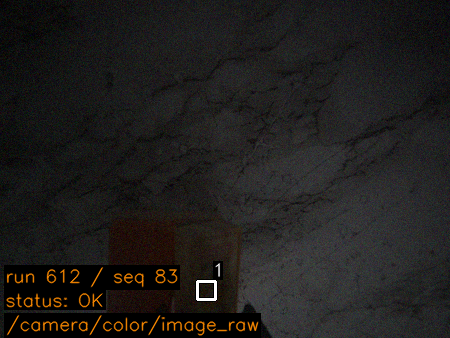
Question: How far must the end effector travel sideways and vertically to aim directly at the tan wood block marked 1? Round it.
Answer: right by 0 cm, up by 1 cm

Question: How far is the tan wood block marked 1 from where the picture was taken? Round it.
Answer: 9 cm

